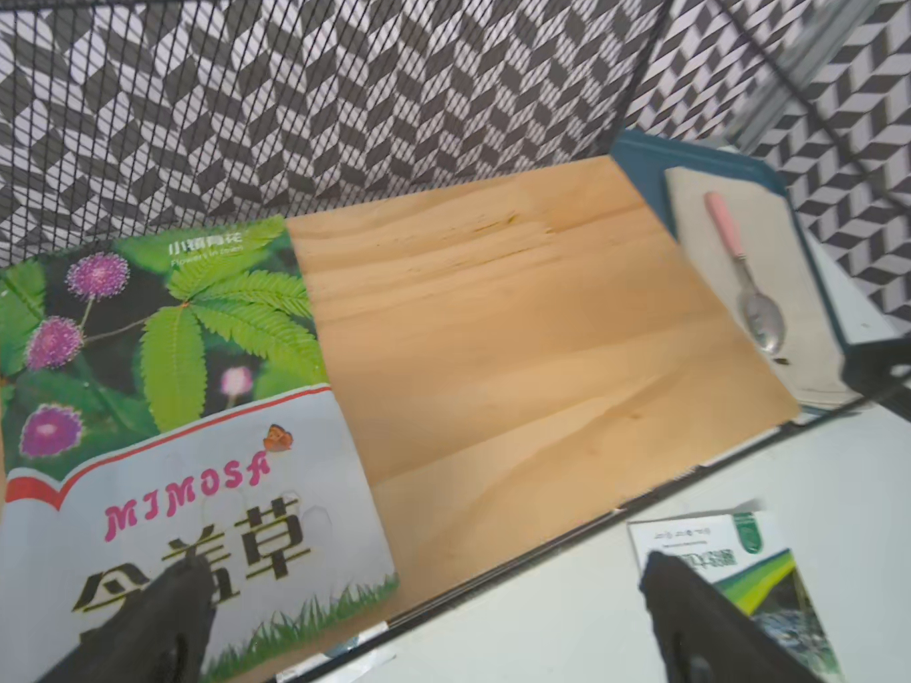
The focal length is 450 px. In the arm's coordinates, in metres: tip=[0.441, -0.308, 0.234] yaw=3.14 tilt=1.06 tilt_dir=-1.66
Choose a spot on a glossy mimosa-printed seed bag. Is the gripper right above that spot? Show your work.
Glossy mimosa-printed seed bag: pixel (171, 438)
Spot straight below the gripper: (378, 579)
Gap right in the image ≈ -0.068 m
Gap up in the image ≈ 0.036 m
Image right, in the arm's axes = (cos(yaw), sin(yaw)) = (cos(3.14), sin(3.14)) = (-1.000, 0.002)
Image up, in the arm's axes = (-sin(yaw), cos(yaw)) = (-0.002, -1.000)
Move = gap right × image right + gap up × image up = -0.068 × (-1.000, 0.002) + 0.036 × (-0.002, -1.000) = (0.068, -0.036) m
Goal = tip + move = (0.441, -0.308) + (0.068, -0.036) = (0.509, -0.344) m
Distance to move = √(0.068² + (-0.036)²) = 0.077 m
Lined up (within 0.02 m)? 0.077 ≥ 0.02, so no
